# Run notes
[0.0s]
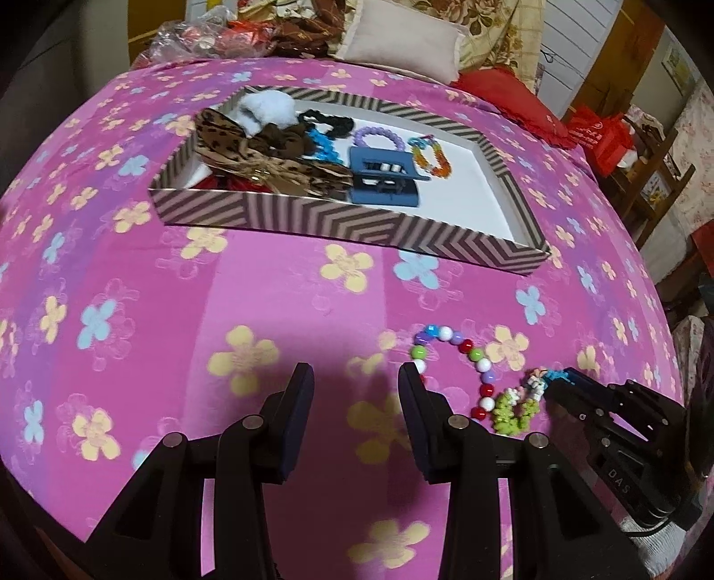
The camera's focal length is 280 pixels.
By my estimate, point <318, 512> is 11.1 centimetres from the camera.
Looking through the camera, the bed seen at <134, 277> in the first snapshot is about 14.9 centimetres away.
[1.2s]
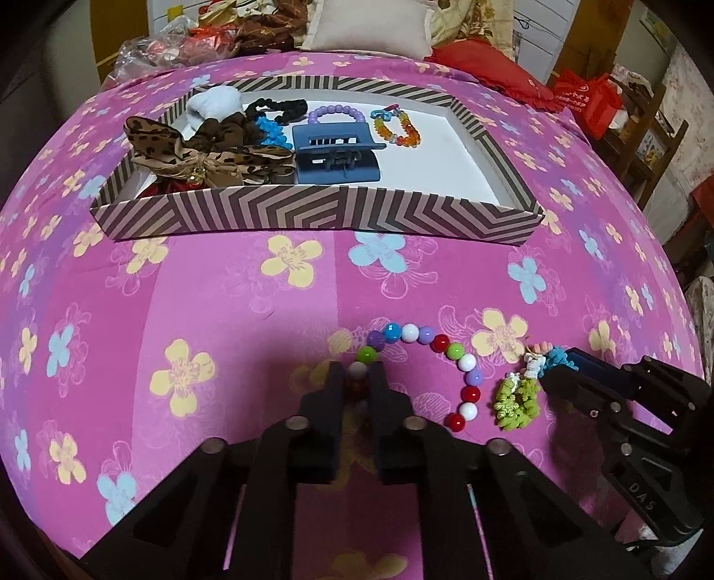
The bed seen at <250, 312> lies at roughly 13.9 centimetres from the camera.
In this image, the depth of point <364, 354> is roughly 13.2 centimetres.
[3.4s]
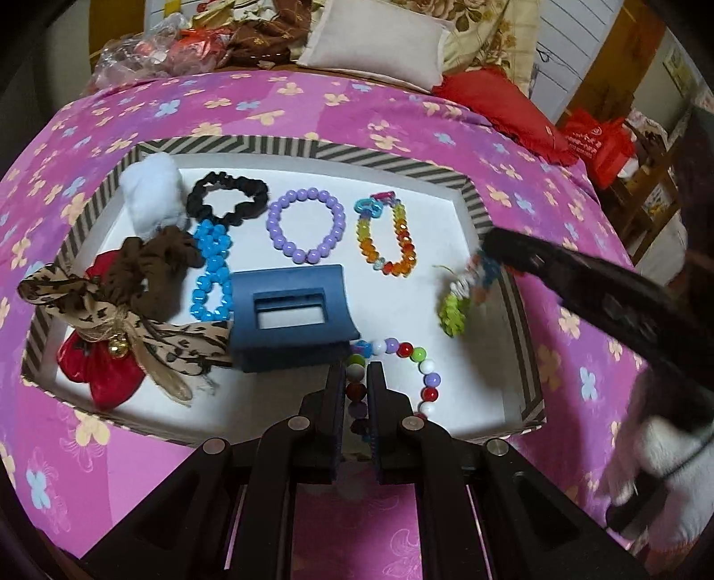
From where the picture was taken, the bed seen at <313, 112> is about 27.9 centimetres away.
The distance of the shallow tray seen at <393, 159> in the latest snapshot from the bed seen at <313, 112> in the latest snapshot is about 15.0 centimetres.
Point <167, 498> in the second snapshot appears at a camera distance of 4.3 centimetres.
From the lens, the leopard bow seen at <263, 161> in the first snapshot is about 18.9 centimetres away.
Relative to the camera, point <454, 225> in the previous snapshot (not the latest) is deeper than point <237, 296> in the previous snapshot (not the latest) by 2.5 centimetres.
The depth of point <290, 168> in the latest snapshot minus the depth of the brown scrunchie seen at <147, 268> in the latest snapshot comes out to 10.0 centimetres.
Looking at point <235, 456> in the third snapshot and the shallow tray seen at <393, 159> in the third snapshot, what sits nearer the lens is point <235, 456> in the third snapshot.
